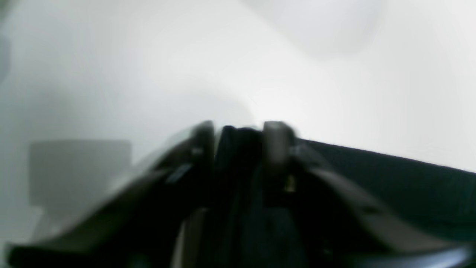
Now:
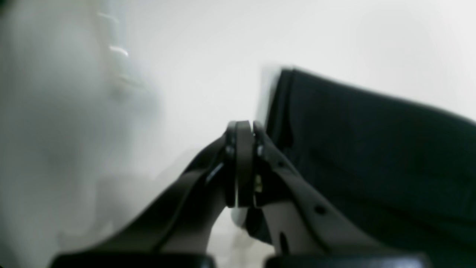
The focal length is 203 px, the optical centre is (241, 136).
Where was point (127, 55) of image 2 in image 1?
out of view
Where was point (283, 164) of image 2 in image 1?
on the gripper
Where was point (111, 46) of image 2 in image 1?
out of view
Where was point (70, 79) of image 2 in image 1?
out of view
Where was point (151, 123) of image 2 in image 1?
out of view
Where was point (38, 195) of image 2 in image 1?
out of view
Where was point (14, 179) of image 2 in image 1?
out of view
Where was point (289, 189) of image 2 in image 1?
on the gripper
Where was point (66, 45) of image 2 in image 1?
out of view
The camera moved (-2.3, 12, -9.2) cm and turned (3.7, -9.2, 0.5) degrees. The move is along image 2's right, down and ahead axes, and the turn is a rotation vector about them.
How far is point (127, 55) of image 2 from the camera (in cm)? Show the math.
In image 1: out of view, so can't triangulate
Estimated depth ≈ 20.2 cm
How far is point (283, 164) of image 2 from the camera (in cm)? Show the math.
In image 1: it moves with the camera, so can't triangulate
Estimated depth ≈ 8.7 cm
